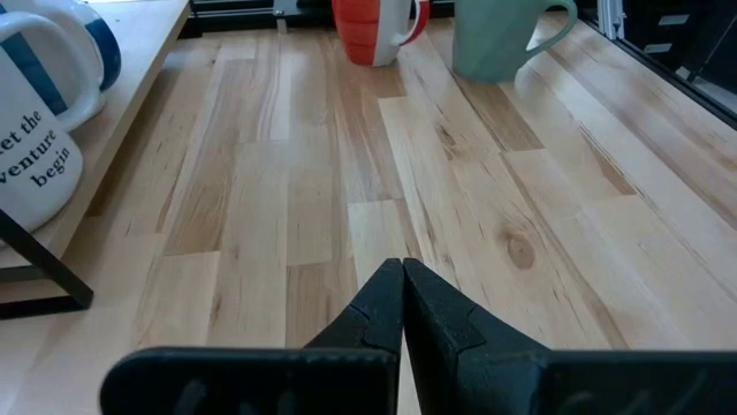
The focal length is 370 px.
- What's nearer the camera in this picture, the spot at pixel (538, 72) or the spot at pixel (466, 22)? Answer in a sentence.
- The spot at pixel (466, 22) is closer.
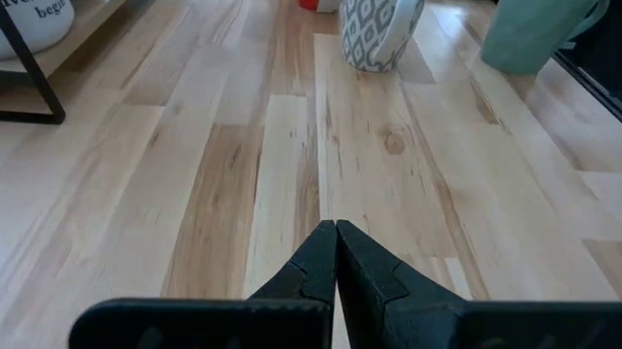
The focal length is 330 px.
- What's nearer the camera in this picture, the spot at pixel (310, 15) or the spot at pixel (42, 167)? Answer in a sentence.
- The spot at pixel (42, 167) is closer.
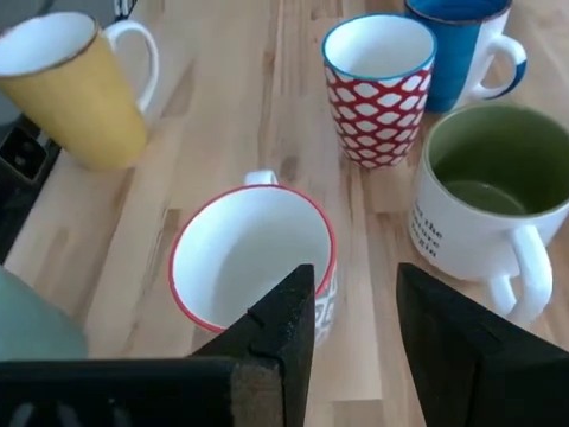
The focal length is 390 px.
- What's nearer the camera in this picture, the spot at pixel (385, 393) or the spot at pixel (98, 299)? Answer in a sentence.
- The spot at pixel (385, 393) is closer.
